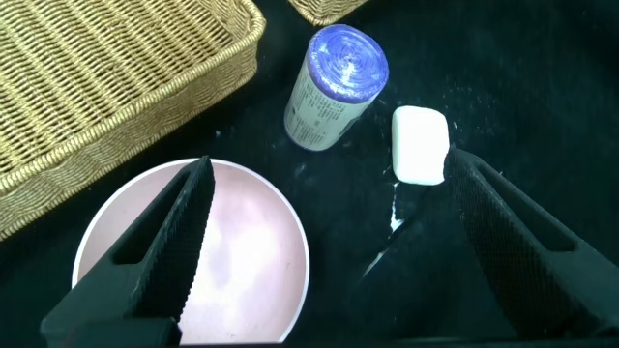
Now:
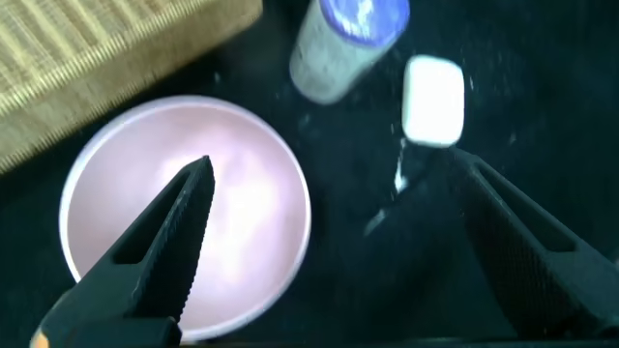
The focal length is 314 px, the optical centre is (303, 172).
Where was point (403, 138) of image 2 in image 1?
[396, 182]
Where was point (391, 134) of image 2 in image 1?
[383, 178]
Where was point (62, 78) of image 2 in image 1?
[77, 145]
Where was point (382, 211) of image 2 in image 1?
[381, 253]
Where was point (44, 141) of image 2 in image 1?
[57, 203]
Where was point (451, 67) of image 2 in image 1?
[435, 113]
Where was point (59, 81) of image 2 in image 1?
[75, 148]
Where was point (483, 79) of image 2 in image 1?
[465, 120]
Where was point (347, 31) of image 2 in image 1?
[333, 88]
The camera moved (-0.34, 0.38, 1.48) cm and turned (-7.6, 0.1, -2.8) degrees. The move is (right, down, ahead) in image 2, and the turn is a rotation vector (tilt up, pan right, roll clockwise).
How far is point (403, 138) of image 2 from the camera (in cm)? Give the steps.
Same point in image 1: (396, 182)
Lens distortion: small
Corrected for the turn = (396, 182) rotated by (7.6, -0.1, 2.8) degrees = (396, 145)
Parallax in x = 396 - 403 = -7 px, too small to triangulate
Estimated depth ≈ 32.1 cm
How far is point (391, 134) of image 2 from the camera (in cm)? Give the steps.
Same point in image 1: (383, 178)
Lens distortion: small
Corrected for the turn = (383, 178) rotated by (7.6, -0.1, 2.8) degrees = (383, 140)
Parallax in x = 383 - 391 = -8 px, too small to triangulate
Estimated depth ≈ 31.9 cm
